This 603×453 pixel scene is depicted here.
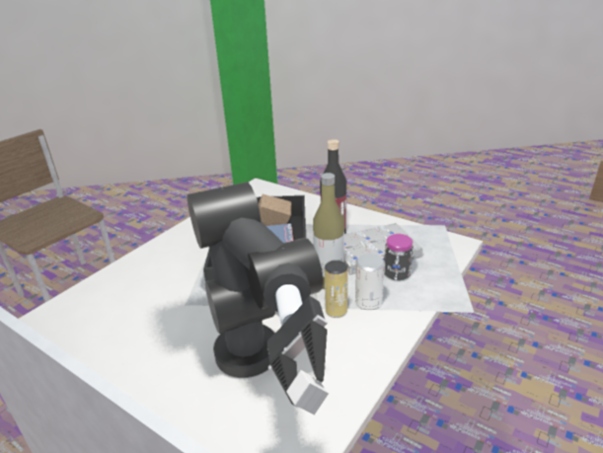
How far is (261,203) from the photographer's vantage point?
4.599ft

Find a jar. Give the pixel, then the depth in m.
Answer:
(398, 257), 1.203 m

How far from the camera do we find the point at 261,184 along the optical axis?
1770 millimetres

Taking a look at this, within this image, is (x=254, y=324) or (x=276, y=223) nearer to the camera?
(x=254, y=324)

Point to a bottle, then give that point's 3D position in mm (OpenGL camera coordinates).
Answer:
(329, 225), at (65, 2, -1128)

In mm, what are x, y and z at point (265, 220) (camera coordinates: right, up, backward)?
(-104, 17, -1415)

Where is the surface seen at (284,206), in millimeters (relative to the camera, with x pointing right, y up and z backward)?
(-50, 58, -1428)

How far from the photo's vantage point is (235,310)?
2.996 feet

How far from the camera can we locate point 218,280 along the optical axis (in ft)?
3.029

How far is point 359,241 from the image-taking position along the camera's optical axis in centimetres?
135.8

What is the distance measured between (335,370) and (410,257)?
14.53 inches

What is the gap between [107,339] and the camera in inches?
43.38

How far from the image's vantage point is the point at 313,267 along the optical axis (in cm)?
84.9

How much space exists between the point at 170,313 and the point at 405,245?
600 millimetres

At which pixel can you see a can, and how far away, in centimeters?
(336, 288), 108.7 centimeters

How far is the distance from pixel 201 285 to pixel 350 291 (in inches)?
15.28

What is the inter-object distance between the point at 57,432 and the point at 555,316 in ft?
7.342

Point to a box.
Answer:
[274, 210]

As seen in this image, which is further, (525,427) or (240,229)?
(525,427)

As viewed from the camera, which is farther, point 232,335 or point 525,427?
point 525,427

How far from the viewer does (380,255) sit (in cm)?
129.6
